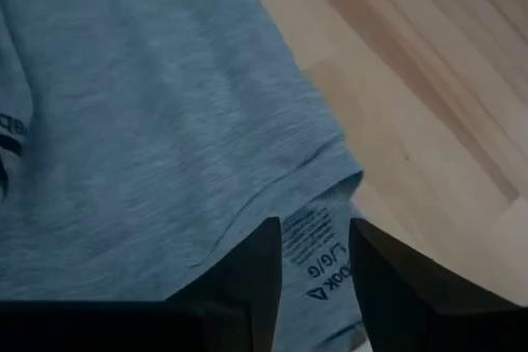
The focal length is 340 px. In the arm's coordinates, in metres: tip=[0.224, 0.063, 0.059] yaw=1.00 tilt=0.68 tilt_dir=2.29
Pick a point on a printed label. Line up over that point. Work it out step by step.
Printed label: at (307, 228)
Where the gripper would land: (271, 247)
Offset right in the image ≈ 0.019 m
Offset up in the image ≈ 0.010 m
Image right, in the arm's axes = (cos(yaw), sin(yaw)) = (cos(1.00), sin(1.00)) = (0.540, 0.841)
Image up, in the arm's axes = (-sin(yaw), cos(yaw)) = (-0.841, 0.540)
Move = offset right × image right + offset up × image up = 0.019 × (0.540, 0.841) + 0.010 × (-0.841, 0.540) = (0.002, 0.021) m
Target = tip + move = (0.224, 0.063) + (0.002, 0.021) = (0.226, 0.084) m
Distance to move = √(0.002² + 0.021²) = 0.021 m
Lined up before the move (within 0.02 m)? 0.021 ≥ 0.02, so no
